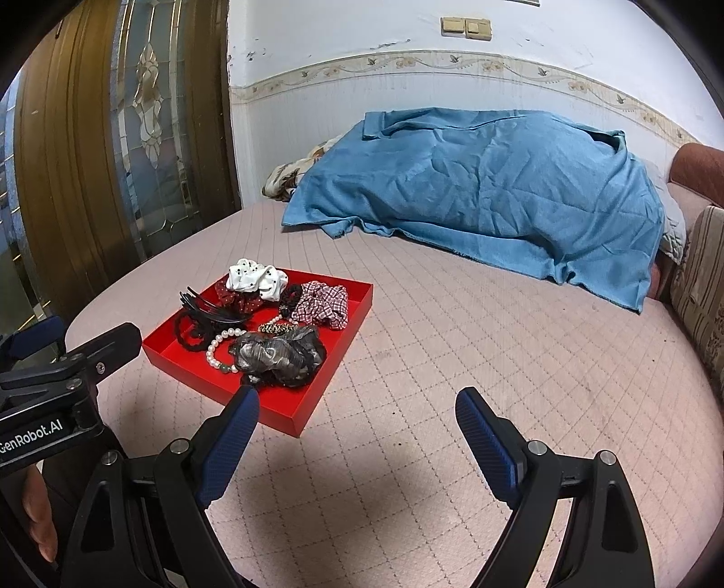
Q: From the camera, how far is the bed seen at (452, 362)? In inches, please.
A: 12.4 inches
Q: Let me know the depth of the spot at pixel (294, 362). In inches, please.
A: 9.3 inches
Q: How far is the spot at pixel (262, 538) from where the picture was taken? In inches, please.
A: 6.0 inches
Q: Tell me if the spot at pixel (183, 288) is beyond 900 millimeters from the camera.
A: no
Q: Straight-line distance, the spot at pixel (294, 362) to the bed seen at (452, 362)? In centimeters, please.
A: 18.7 centimeters
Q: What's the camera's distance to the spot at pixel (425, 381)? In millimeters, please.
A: 290 millimeters
